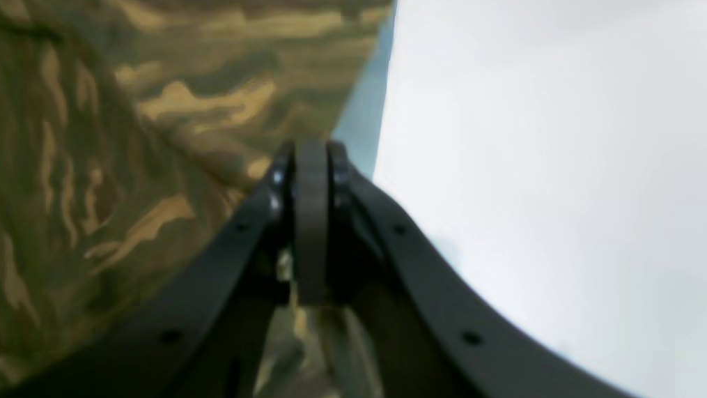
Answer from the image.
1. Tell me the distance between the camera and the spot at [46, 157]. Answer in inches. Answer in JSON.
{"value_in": 8.8}
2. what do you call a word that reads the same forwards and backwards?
It's called a palindrome.
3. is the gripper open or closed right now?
It looks closed, with the dark fingers together.
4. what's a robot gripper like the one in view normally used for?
It's used for grasping and holding objects.
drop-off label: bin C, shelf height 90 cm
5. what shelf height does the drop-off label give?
90 cm
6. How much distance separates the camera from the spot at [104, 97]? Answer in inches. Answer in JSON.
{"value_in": 8.6}
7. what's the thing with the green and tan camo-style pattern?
Camouflage-patterned fabric
